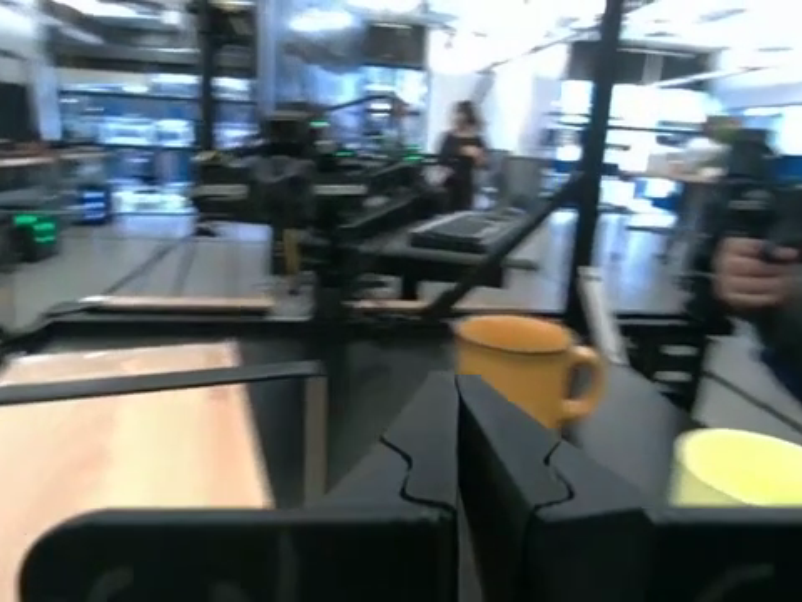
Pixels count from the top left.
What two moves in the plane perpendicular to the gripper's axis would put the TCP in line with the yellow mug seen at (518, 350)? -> 3.2 in right, 5.1 in down
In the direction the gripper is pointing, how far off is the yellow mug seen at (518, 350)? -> about 12.2 in
